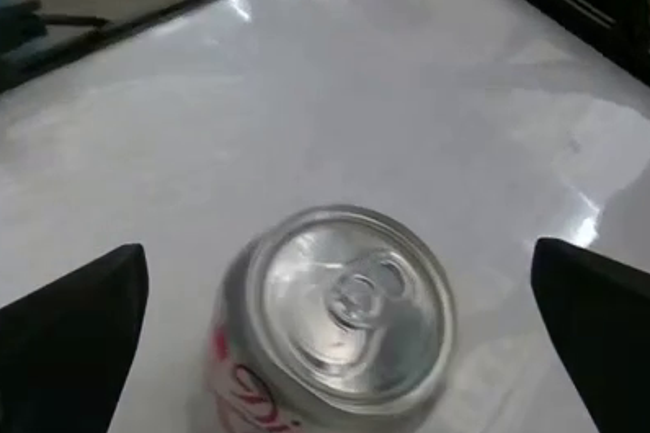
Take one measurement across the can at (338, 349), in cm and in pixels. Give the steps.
True span ≈ 5.8 cm
Opposite edges: (211, 331), (447, 366)
Span in pixels = √((447 − 211)² + (366 − 331)²) = 239 px
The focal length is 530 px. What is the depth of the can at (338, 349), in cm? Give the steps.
Depth = focal length × true span / span in pixels = 530 × 5.8 / 239 = 12.9 cm
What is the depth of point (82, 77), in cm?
30.9
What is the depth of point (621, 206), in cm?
34.4
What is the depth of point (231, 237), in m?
0.271
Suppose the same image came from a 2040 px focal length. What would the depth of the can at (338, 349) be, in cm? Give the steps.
Depth = focal length × true span / span in pixels = 2040 × 5.8 / 239 = 49.5 cm
